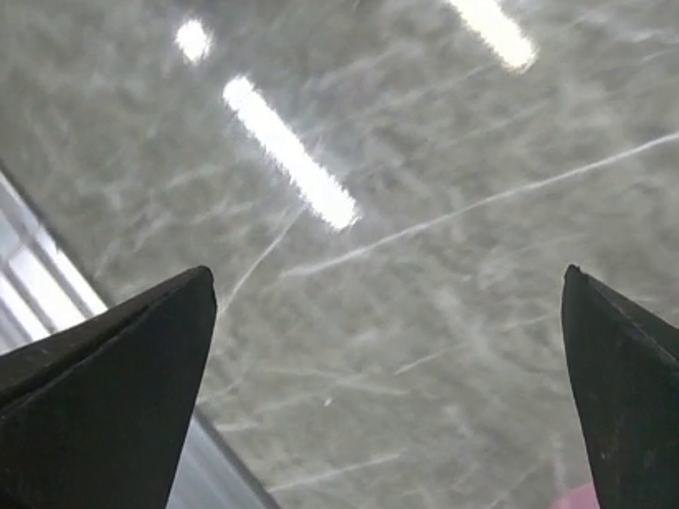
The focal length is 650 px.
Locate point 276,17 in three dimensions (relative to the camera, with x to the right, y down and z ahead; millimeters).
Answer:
(-39, -148, 400)

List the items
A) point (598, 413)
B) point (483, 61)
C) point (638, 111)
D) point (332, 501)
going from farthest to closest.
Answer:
point (332, 501)
point (483, 61)
point (638, 111)
point (598, 413)

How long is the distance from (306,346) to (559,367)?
6.10 inches

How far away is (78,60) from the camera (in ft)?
1.465

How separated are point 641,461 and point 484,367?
0.294m

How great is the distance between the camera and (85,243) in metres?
0.461

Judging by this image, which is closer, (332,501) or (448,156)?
(448,156)

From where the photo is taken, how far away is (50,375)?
0.301 ft

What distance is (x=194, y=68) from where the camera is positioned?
1.381 ft

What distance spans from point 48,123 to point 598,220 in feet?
1.205

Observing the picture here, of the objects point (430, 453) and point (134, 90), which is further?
point (134, 90)

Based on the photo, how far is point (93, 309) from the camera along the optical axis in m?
0.464

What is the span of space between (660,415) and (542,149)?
0.293 metres

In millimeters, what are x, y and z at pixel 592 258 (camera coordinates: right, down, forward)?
(144, 2, 359)

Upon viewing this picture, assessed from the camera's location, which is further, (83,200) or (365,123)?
(83,200)

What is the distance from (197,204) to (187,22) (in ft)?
0.384

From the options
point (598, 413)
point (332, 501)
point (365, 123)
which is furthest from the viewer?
point (332, 501)

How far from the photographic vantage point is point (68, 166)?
45.8cm

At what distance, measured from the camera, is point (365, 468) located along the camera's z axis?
1.366 feet

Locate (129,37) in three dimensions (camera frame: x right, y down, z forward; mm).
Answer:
(-137, -144, 433)

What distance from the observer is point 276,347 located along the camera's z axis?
0.425 meters

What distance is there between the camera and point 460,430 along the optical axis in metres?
0.394

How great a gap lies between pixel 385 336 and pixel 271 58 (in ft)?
0.610
